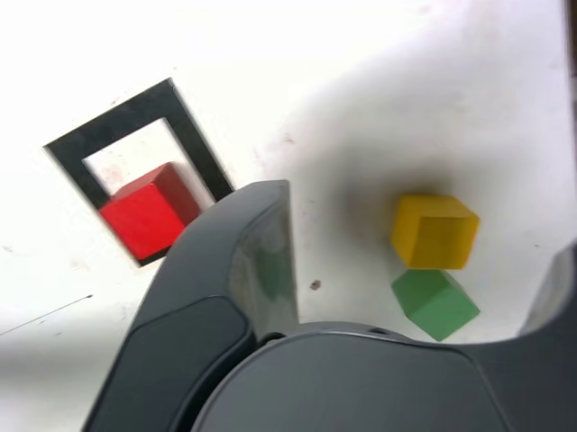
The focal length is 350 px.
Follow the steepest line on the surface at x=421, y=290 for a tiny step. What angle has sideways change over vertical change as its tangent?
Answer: 1 deg.
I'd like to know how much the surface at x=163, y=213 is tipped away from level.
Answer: 3 deg.
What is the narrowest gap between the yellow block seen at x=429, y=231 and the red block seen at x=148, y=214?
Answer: 0.138 metres.
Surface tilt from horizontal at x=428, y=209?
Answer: 90 deg.
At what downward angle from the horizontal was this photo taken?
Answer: 64 deg.
